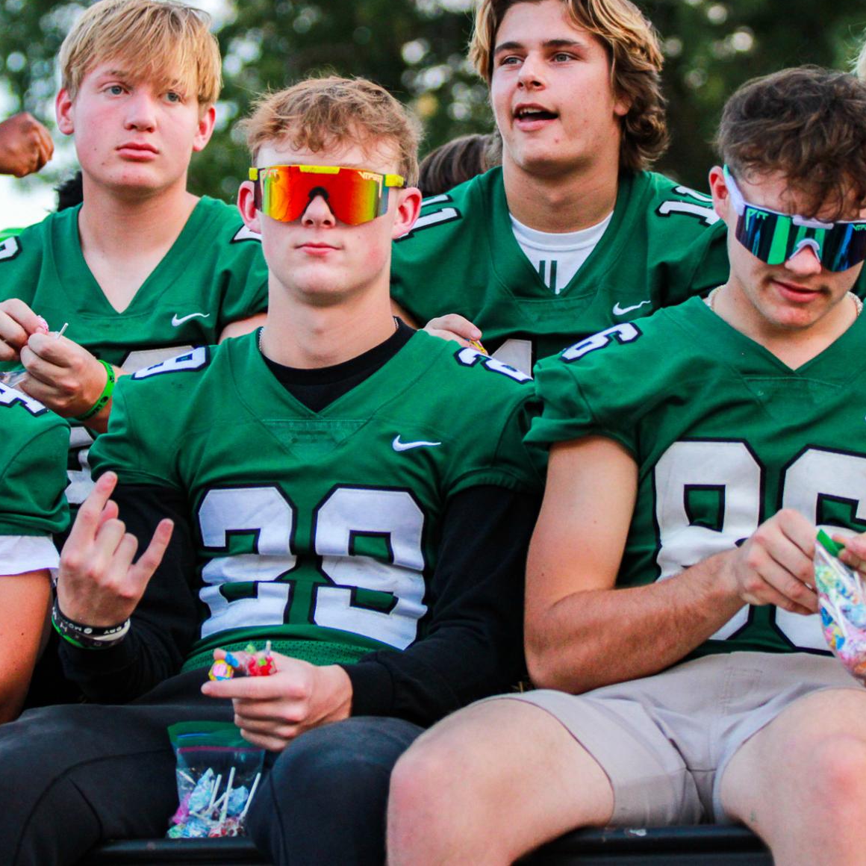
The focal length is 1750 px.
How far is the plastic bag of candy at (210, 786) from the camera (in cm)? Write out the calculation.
Edge pixels: (214, 721), (214, 837)
Physical span: about 20.8 cm
Apparent span = 837 - 721 = 116 px
Depth = focal length * physical span / apparent span = 1750 * 20.8 / 116 = 313.8 cm
